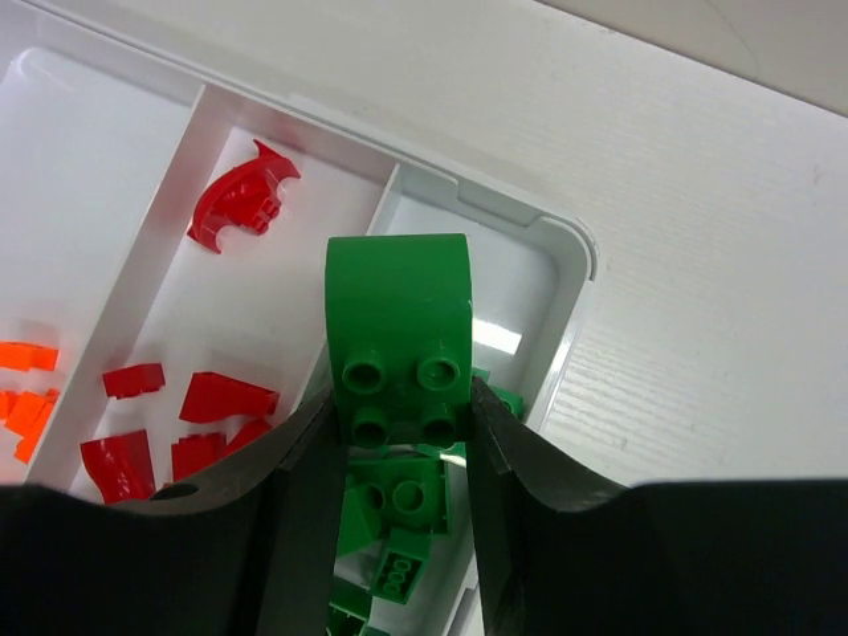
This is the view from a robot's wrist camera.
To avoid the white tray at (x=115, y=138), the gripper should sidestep right.
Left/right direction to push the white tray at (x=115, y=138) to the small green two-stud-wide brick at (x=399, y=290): right.
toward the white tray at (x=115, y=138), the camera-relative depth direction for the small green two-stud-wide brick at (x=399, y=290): farther
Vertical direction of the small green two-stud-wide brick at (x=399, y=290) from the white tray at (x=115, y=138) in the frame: down
